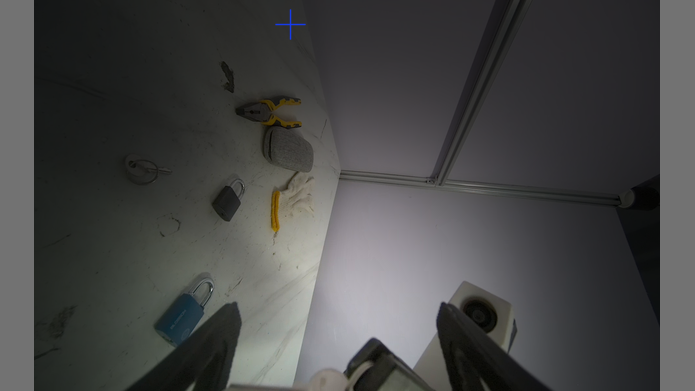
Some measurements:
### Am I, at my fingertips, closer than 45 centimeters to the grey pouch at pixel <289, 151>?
Yep

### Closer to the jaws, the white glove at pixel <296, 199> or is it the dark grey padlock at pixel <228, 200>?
The dark grey padlock

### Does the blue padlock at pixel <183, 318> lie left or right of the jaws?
Left

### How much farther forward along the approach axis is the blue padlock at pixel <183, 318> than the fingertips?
8.5 centimeters

